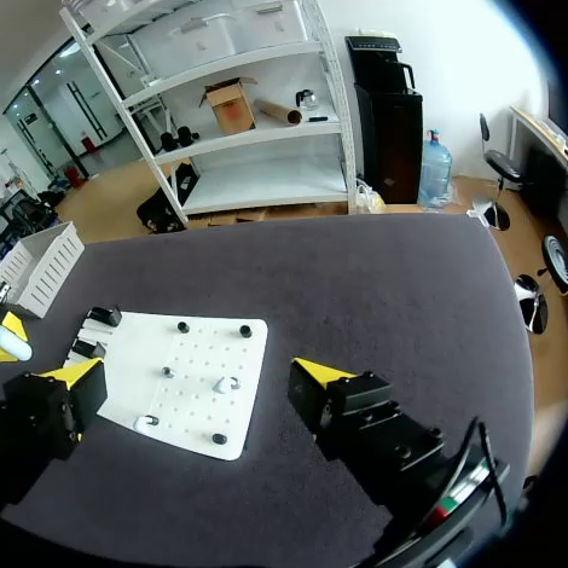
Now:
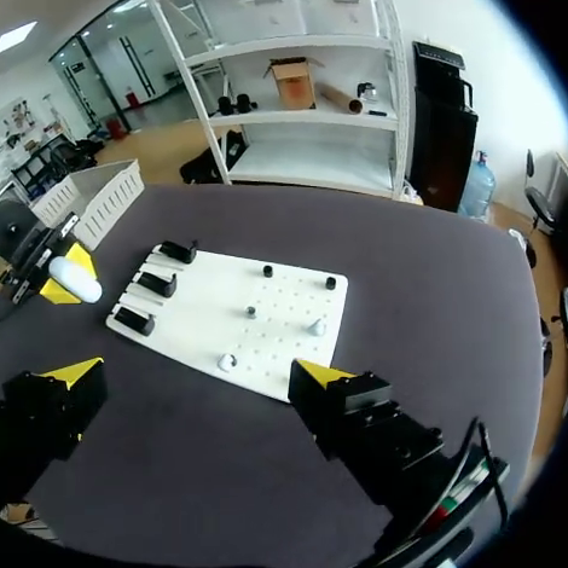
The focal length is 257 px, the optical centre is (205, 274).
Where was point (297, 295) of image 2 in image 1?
[213, 348]
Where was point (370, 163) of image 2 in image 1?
[321, 170]
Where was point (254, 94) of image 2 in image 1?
[195, 125]
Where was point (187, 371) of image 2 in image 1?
[121, 430]
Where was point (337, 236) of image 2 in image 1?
[257, 274]
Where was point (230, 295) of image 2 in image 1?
[150, 355]
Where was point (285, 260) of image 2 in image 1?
[206, 310]
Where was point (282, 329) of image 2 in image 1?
[198, 385]
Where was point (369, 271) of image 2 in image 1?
[291, 308]
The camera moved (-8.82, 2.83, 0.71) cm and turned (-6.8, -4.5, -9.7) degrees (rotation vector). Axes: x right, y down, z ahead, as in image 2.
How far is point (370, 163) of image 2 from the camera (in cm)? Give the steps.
Match in image 1: (321, 170)
Lens distortion: too large to triangulate
Estimated depth ~ 128.7 cm
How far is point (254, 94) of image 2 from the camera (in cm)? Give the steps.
Match in image 1: (195, 125)
Lens distortion: too large to triangulate
Estimated depth ~ 143.0 cm
